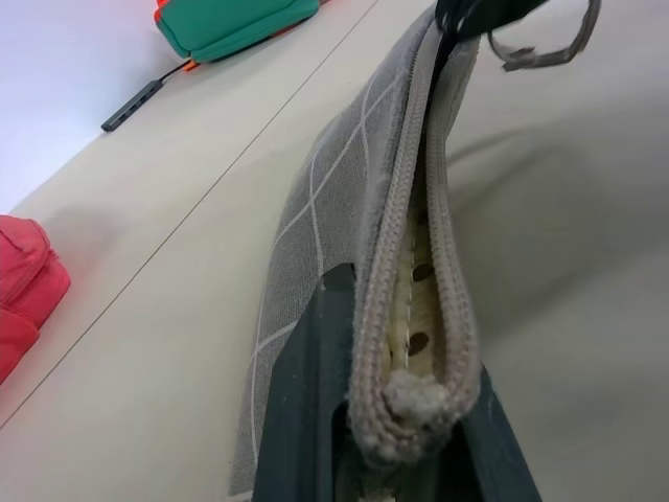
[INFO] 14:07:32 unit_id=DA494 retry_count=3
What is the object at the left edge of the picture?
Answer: It is a red fabric pouch or bag, only partly in view.
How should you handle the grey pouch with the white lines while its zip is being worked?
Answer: Hold it steady and pull gently.
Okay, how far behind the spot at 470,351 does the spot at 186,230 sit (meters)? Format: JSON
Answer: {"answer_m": 0.206}
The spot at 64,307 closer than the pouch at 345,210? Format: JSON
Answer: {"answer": false}
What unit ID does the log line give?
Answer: The unit ID is DA494.
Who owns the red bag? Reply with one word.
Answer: Unknown
